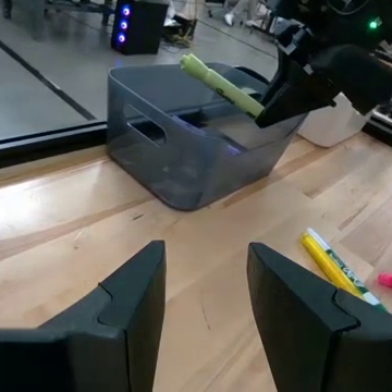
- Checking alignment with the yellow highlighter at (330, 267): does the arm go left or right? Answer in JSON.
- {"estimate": "right"}
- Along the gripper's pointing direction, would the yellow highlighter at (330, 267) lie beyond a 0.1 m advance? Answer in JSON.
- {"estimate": true}
